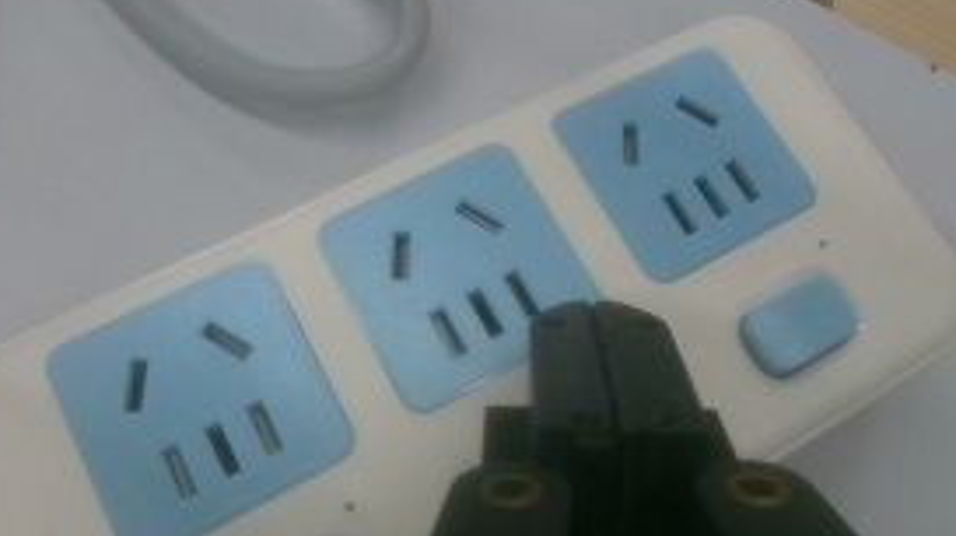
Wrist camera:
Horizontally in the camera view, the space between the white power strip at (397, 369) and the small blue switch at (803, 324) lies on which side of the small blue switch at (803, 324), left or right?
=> left
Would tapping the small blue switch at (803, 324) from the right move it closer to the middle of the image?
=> yes
